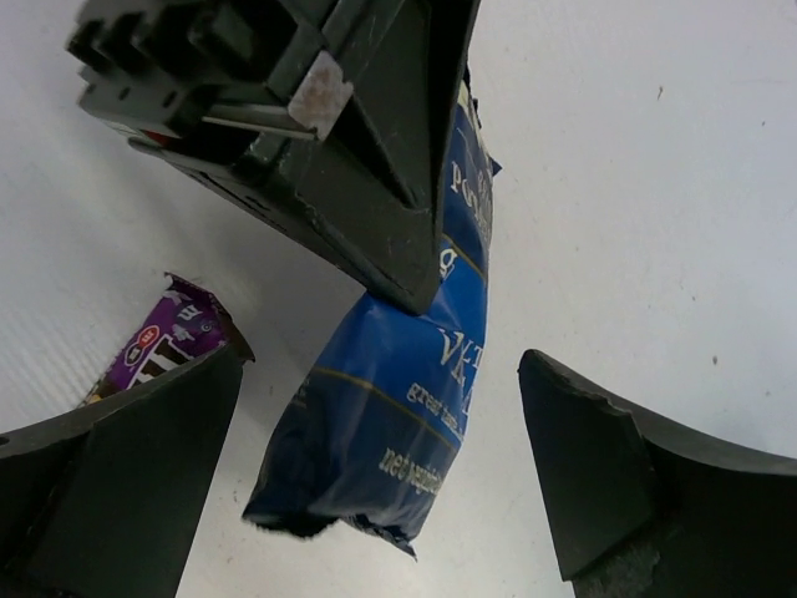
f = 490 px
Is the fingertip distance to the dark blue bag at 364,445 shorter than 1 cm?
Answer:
No.
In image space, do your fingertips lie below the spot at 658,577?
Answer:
No.
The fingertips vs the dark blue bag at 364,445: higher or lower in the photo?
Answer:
Higher.
